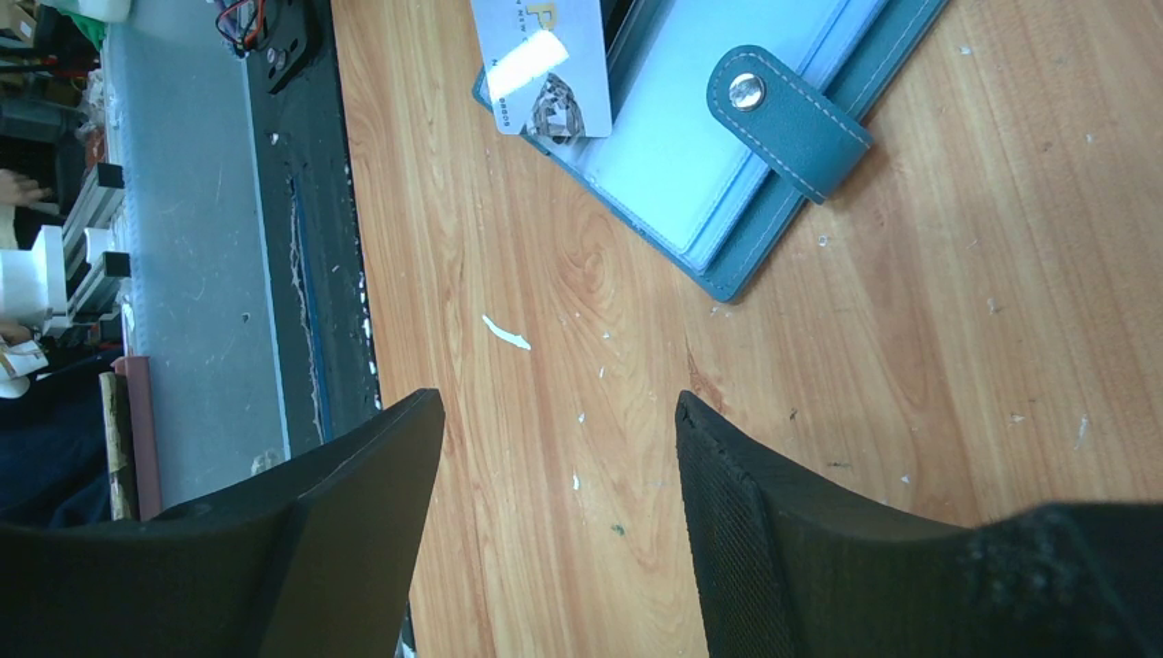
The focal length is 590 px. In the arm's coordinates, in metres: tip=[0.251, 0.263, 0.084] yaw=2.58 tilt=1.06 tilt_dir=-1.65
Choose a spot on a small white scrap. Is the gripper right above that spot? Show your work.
Small white scrap: at (514, 339)
Where the gripper would land: (685, 385)
Error right in the picture ≈ -0.085 m
Error up in the picture ≈ 0.014 m
Picture right, in the arm's axes = (cos(yaw), sin(yaw)) = (cos(2.58), sin(2.58)) = (-0.846, 0.533)
Picture up, in the arm's axes = (-sin(yaw), cos(yaw)) = (-0.533, -0.846)
Move = error right × picture right + error up × picture up = -0.085 × (-0.846, 0.533) + 0.014 × (-0.533, -0.846) = (0.064, -0.057) m
Target = tip + move = (0.251, 0.263) + (0.064, -0.057) = (0.315, 0.206) m
Length of the move = √(0.064² + (-0.057)²) = 0.086 m
Lined up (within 0.02 m)? 0.086 ≥ 0.02, so no
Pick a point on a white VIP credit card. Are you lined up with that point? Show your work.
White VIP credit card: at (543, 41)
Where the gripper would land: (685, 385)
Error right in the picture ≈ -0.039 m
Error up in the picture ≈ 0.118 m
Picture right, in the arm's axes = (cos(yaw), sin(yaw)) = (cos(2.58), sin(2.58)) = (-0.846, 0.533)
Picture up, in the arm's axes = (-sin(yaw), cos(yaw)) = (-0.533, -0.846)
Move = error right × picture right + error up × picture up = -0.039 × (-0.846, 0.533) + 0.118 × (-0.533, -0.846) = (-0.030, -0.121) m
Target = tip + move = (0.251, 0.263) + (-0.030, -0.121) = (0.221, 0.142) m
Length of the move = √((-0.030)² + (-0.121)²) = 0.125 m
Lined up (within 0.02 m)? 0.125 ≥ 0.02, so no
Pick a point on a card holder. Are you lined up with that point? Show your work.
Card holder: at (797, 136)
Where the gripper would land: (685, 385)
Error right in the picture ≈ 0.047 m
Error up in the picture ≈ 0.068 m
Picture right, in the arm's axes = (cos(yaw), sin(yaw)) = (cos(2.58), sin(2.58)) = (-0.846, 0.533)
Picture up, in the arm's axes = (-sin(yaw), cos(yaw)) = (-0.533, -0.846)
Move = error right × picture right + error up × picture up = 0.047 × (-0.846, 0.533) + 0.068 × (-0.533, -0.846) = (-0.076, -0.032) m
Target = tip + move = (0.251, 0.263) + (-0.076, -0.032) = (0.175, 0.231) m
Length of the move = √((-0.076)² + (-0.032)²) = 0.082 m
Lined up (within 0.02 m)? 0.082 ≥ 0.02, so no
